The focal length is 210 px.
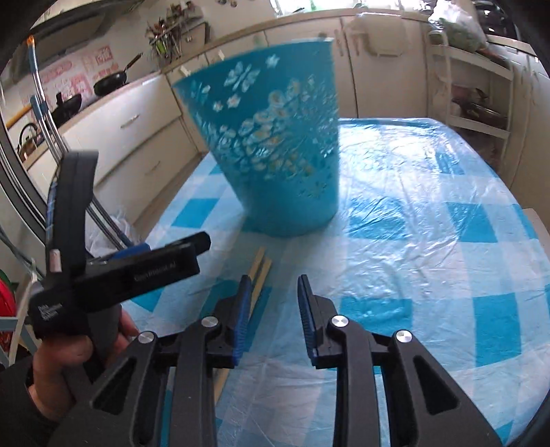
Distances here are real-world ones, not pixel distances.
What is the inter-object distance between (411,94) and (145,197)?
151.9 centimetres

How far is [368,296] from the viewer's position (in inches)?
5.46

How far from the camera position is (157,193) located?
116.1 cm

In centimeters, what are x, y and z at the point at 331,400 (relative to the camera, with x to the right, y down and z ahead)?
(3.4, 10.4, 9.4)

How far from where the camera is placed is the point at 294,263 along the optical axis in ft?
0.580

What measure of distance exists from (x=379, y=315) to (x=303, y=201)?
0.104 m

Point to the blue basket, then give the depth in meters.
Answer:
(275, 151), 0.128 meters

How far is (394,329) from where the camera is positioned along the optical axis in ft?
0.377

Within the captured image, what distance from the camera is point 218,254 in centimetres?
20.6

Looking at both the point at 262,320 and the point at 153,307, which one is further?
the point at 153,307

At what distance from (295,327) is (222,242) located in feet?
0.391

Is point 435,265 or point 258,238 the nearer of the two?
point 435,265

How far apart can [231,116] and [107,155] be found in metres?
1.084

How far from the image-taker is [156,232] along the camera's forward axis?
0.851 ft

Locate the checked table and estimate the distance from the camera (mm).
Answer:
(430, 241), 151 mm

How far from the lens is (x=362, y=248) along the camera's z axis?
16.9 centimetres

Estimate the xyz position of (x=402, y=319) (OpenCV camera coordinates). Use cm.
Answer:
(8.9, 6.2, 11.8)

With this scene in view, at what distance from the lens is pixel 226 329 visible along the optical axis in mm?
75

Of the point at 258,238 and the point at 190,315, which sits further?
the point at 258,238
